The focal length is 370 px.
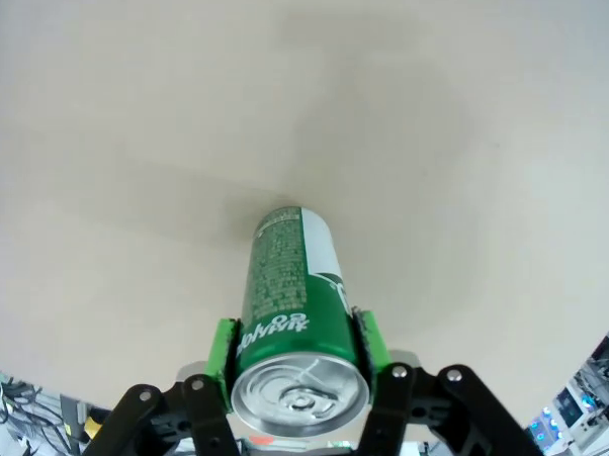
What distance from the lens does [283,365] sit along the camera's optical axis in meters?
0.111

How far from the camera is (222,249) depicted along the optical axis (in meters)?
0.262

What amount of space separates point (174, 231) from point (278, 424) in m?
0.170

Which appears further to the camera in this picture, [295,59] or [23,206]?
[23,206]

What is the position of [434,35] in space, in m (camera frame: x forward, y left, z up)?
(0.201, -0.083, 0.123)

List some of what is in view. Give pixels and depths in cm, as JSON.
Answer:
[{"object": "can", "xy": [290, 291], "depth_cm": 14.4}]

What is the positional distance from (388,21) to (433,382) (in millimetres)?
199

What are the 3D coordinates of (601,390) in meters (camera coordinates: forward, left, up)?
(1.403, -1.667, -0.895)

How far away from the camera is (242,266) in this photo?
0.270m

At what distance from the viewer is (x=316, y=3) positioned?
0.190 metres

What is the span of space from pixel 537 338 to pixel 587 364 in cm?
198.1

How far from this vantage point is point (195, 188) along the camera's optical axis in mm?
239

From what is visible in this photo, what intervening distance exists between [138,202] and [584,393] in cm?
239.3

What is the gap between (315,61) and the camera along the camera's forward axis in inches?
8.14

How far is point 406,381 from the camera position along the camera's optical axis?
0.103m

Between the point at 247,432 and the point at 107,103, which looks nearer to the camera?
the point at 107,103

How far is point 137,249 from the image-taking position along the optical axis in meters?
0.257

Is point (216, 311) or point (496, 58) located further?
point (216, 311)
